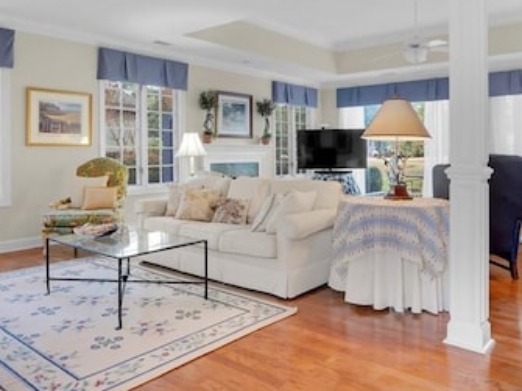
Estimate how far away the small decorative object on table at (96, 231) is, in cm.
379.1
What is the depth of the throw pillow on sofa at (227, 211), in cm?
419.1
